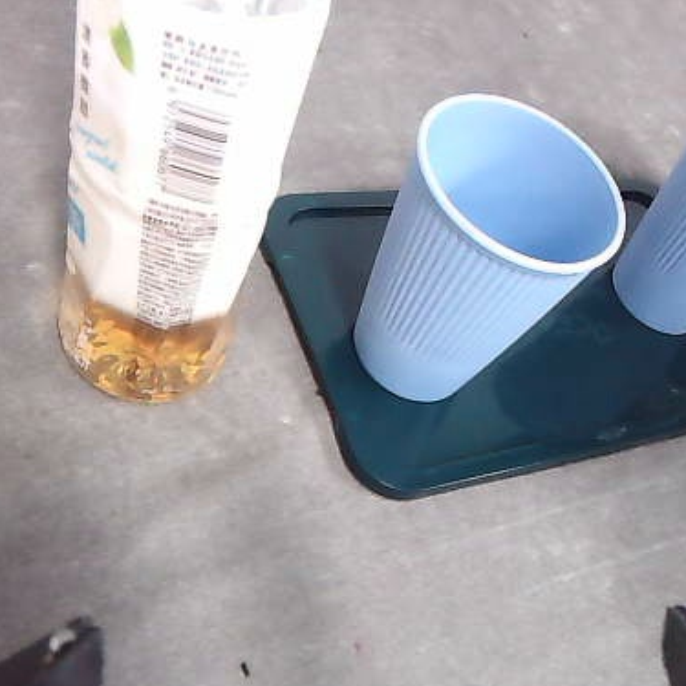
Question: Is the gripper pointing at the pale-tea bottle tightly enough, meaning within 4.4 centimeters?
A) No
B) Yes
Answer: A) No

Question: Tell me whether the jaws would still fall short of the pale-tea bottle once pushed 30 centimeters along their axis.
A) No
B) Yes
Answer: A) No

